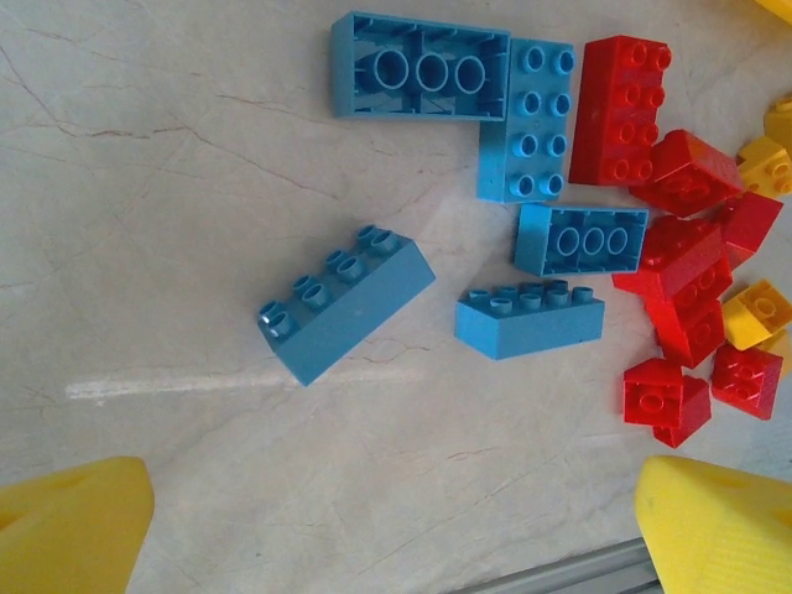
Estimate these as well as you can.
<question>Interpolating halfway from the blue lego at (397, 67) toward the red lego at (623, 95), is the new point to the right or left of where you started?</question>
<answer>right</answer>
<question>Held up as a printed transparency and seen from its printed side, which side of the blue lego at (397, 67) would the red lego at (623, 95) be on, right or left?</question>
<answer>right</answer>
<question>Turn the image a quarter turn anticlockwise: which of the red lego at (623, 95) or the blue brick at (337, 306) is then nearer the right-hand edge?</question>
<answer>the blue brick</answer>
